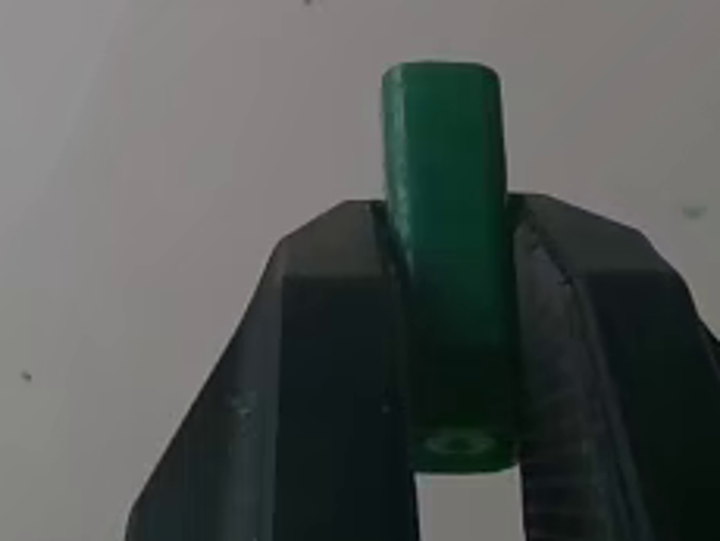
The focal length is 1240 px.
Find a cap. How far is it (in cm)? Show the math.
Position in the image: (449, 232)
Edge pixels: (437, 64), (467, 473)
Size in pixels = sqrt((467 - 437)**2 + (473 - 64)**2) = 410 px
Real size ~ 3.2 cm
Depth = focal length * real size / size in pixels = 1240 * 3.2 / 410 = 9.7 cm
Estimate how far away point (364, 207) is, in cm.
9.9
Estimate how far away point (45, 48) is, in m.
0.244
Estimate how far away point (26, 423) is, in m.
0.187
